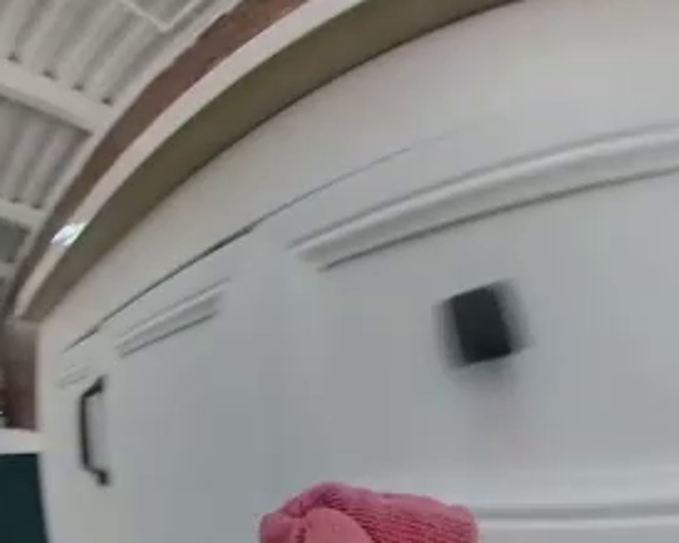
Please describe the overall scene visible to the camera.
The view is tilted and shows white cabinetry with raised trim, a dark bar handle at the left and a blurred dark square on the right. A pink, ribbed fabric item is at the bottom edge. Pale, ridged surfaces are visible in the upper left corner.
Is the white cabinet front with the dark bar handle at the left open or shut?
It appears to be shut.
Compute the depth of the white panel at (610, 400) in camera coordinates. (Unit: inches)
about 4.6 in
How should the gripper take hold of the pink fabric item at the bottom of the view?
It should be grasped gently but securely, since it appears to be soft and pliable.
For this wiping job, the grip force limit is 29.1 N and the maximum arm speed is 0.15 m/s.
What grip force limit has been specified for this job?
29.1 N
